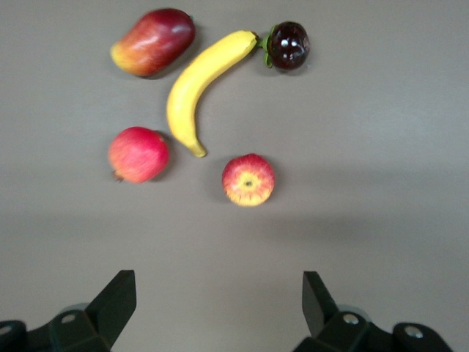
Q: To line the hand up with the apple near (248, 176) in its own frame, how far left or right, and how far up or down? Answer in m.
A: right by 0.025 m; up by 0.047 m
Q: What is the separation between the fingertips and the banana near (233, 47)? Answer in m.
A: 0.326 m
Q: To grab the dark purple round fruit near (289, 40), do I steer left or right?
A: right
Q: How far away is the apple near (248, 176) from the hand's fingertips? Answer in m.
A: 0.227 m
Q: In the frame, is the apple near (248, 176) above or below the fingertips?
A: above
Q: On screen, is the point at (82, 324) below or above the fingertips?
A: below
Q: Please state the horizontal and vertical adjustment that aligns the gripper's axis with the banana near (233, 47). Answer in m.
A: right by 0.005 m; up by 0.221 m
